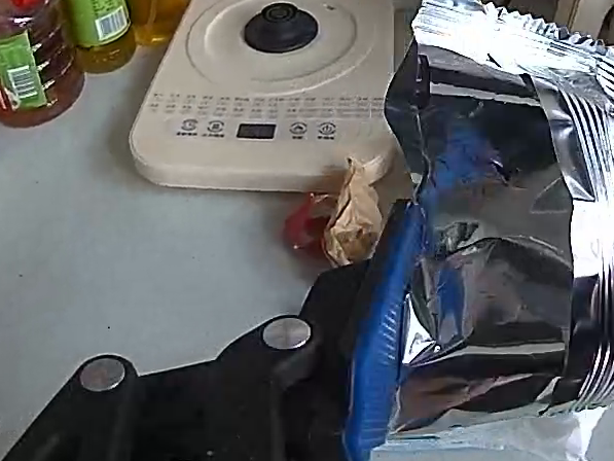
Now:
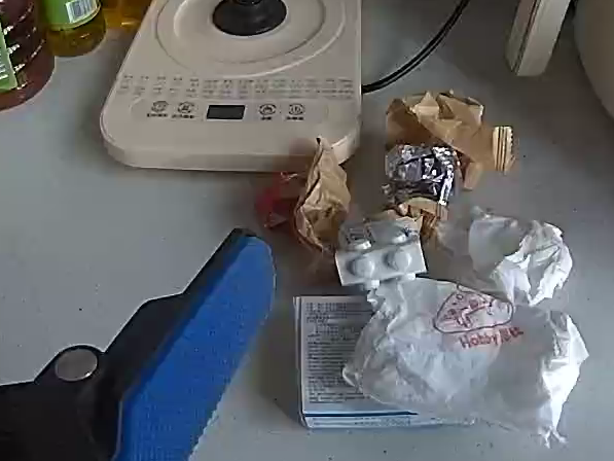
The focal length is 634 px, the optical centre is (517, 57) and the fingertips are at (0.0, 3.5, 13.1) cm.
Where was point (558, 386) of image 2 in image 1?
[588, 412]
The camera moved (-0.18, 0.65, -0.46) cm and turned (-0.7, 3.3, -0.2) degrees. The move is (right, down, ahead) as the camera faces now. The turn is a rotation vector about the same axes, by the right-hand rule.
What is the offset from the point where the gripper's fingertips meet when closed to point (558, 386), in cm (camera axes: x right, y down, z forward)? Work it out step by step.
Match in image 1: (588, 412)
Lens distortion: too large to triangulate
Depth by eye ≈ 24.4 cm
Right of the camera ≈ 1.8 cm
Down from the camera ≈ 14.0 cm
From the fingertips = (right, down, depth) - fingertips = (1.8, 14.0, 24.4) - (0.0, 3.5, 13.1) = (1.8, 10.5, 11.3) cm
Between the fingers? no
